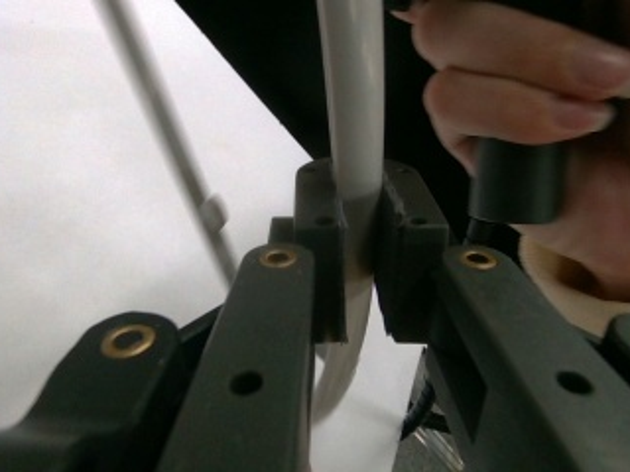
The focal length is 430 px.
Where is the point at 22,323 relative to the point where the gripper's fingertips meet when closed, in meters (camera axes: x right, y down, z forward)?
(-0.129, 0.041, 0.072)

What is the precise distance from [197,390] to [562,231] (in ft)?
0.366

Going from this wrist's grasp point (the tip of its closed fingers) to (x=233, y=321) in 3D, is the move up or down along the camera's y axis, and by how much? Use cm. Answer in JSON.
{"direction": "down", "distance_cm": 1.7}

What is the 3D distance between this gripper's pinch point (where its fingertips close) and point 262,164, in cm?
28.7

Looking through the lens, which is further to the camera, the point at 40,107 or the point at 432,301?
the point at 40,107

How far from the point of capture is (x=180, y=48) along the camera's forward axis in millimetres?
400

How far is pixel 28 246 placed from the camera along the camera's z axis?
198 millimetres

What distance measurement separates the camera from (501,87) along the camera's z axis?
9.8 cm

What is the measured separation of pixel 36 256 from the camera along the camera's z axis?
7.83 inches

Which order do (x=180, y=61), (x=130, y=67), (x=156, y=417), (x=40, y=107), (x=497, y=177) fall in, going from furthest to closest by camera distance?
1. (x=180, y=61)
2. (x=130, y=67)
3. (x=40, y=107)
4. (x=497, y=177)
5. (x=156, y=417)

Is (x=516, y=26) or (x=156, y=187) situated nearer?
(x=516, y=26)

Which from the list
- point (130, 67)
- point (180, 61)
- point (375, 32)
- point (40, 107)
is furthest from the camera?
point (180, 61)

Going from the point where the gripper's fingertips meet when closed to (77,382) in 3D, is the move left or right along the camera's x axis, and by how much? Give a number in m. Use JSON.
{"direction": "left", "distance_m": 0.039}

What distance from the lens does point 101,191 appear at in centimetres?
24.4

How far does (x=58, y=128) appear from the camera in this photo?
24.9 cm

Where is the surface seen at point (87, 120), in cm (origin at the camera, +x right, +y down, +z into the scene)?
(-14.0, -7.1, 26.8)

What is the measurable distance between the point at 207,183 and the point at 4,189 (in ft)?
0.420

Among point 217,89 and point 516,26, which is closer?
point 516,26

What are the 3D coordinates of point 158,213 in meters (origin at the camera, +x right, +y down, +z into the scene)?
(-0.096, -0.014, 0.265)

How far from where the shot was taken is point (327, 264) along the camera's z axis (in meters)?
0.086

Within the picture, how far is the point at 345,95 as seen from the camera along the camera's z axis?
8.6 centimetres

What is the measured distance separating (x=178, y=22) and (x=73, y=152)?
0.243 m

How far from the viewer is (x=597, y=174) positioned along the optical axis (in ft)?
0.364

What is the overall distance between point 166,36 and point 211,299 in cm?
27.0

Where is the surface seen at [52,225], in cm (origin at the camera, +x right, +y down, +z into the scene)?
(-12.9, -0.5, 21.2)

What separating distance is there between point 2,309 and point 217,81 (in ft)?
0.973

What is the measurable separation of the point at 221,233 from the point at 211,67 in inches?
8.39
